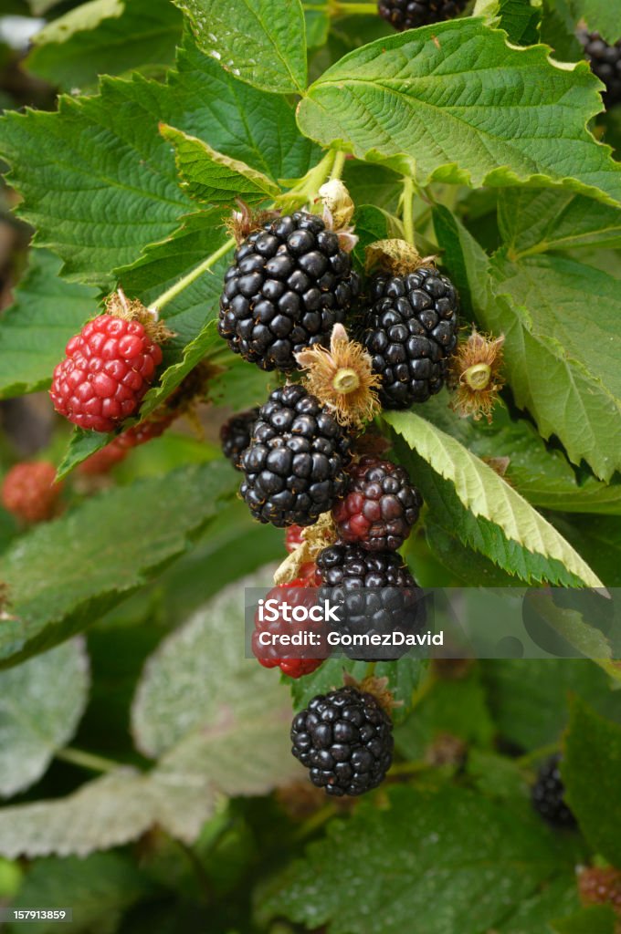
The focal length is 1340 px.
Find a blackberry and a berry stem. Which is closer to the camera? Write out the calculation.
Blackberry: pixel (285, 292), depth ~ 20.1 cm
Berry stem: pixel (194, 275), depth ~ 22.1 cm
Comparison: 20.1 < 22.1
Closer: blackberry
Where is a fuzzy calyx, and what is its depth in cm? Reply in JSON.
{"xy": [342, 378], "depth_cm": 19.9}
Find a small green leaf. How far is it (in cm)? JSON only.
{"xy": [489, 494], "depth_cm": 19.8}
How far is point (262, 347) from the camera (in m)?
0.20
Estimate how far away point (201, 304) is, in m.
0.23
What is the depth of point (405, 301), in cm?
20.3
